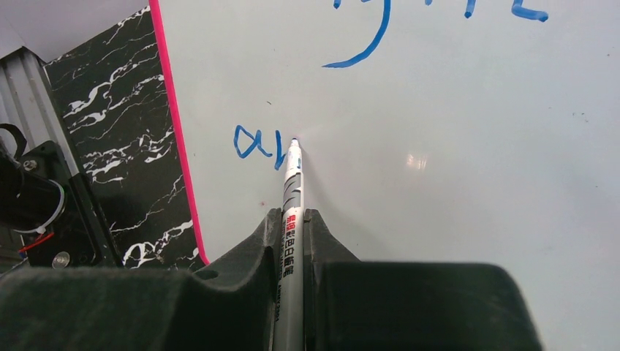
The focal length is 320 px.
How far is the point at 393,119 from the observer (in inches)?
6.60

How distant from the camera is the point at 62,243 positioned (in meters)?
0.354

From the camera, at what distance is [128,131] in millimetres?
412

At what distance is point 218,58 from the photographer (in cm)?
17.7

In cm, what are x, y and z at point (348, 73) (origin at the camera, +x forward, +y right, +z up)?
(16.1, 1.9, 5.4)

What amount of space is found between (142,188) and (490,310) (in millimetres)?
405

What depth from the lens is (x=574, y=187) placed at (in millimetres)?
157

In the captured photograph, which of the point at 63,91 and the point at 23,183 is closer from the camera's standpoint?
the point at 23,183

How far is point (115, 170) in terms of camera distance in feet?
1.280

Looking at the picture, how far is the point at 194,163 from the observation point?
0.746 ft

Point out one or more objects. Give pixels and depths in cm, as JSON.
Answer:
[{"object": "white marker", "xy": [292, 219], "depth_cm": 12.8}, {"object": "stroke", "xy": [257, 142], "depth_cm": 20.2}]

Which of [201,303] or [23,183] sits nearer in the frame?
[201,303]

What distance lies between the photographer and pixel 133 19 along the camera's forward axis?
503mm

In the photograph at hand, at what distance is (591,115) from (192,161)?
226 millimetres

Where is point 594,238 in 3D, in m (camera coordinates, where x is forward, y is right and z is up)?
(0.168, 0.152, -0.032)

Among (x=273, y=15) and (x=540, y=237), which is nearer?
(x=273, y=15)

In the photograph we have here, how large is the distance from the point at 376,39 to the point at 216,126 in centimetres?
11.2

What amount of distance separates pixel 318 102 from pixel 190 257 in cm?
23.8
